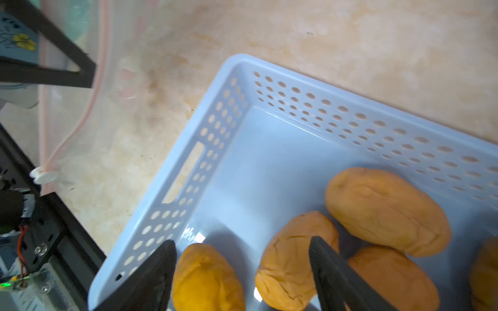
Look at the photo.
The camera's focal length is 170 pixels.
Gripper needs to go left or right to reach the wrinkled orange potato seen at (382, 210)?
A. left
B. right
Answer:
B.
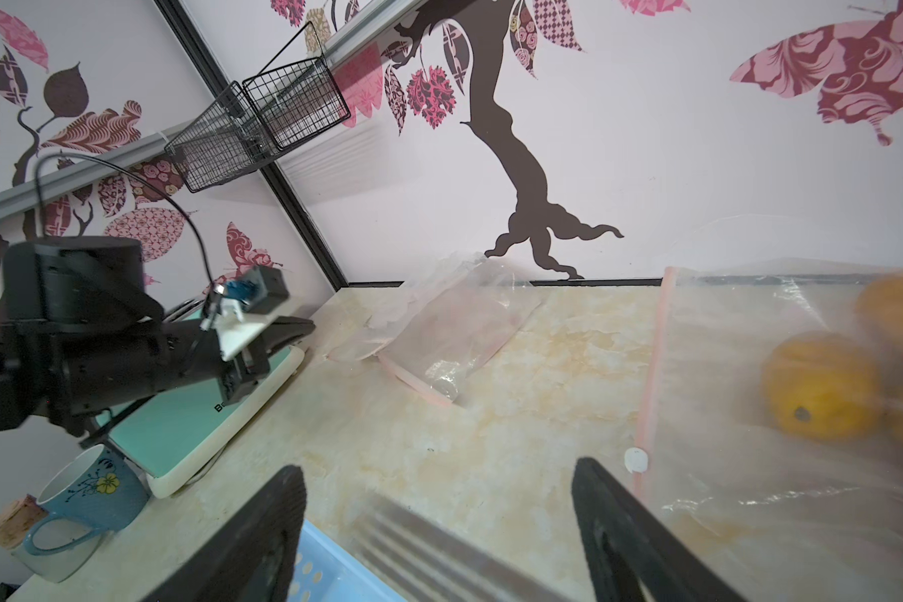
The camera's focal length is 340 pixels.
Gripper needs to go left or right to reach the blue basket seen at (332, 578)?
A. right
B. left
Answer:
B.
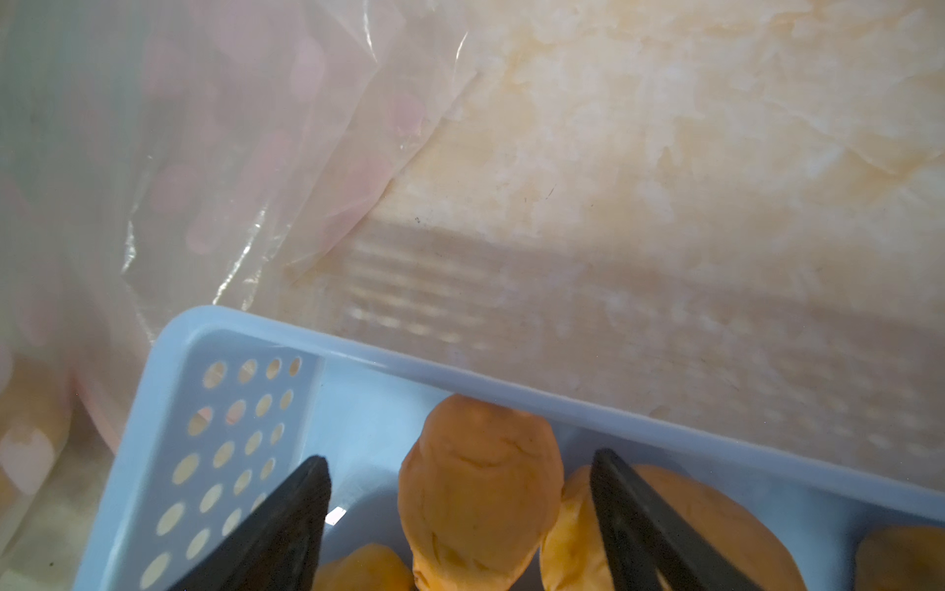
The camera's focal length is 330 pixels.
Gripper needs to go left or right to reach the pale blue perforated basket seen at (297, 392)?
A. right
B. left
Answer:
B.
